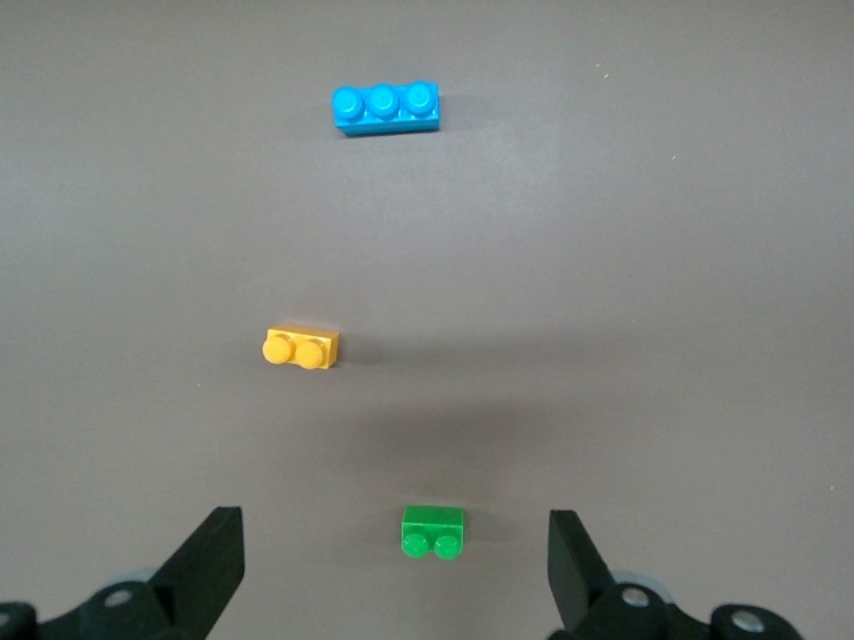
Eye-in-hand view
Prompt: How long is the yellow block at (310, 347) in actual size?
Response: Approximately 68 millimetres

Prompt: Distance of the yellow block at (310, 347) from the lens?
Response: Approximately 485 millimetres

